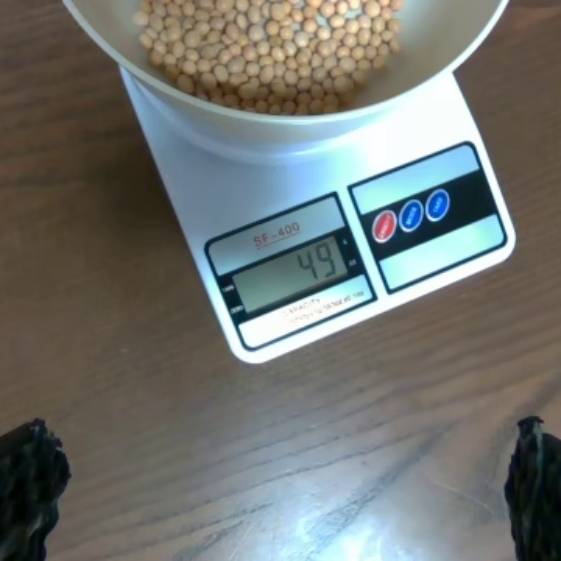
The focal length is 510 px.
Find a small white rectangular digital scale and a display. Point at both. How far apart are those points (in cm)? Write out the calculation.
Small white rectangular digital scale: pixel (337, 226), depth: about 24.5 cm
Display: pixel (306, 267), depth: about 24.3 cm
Difference in the image plane: about 2.5 cm
Depth difference = 24.5 - 24.3 = 0.2 cm
Distance = sqrt(difference in the image plane^2 + depth difference^2) = sqrt(2.5^2 + 0.2^2) = 2.5 cm
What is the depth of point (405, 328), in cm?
26.4
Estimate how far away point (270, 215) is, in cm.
24.2
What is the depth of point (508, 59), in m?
0.281
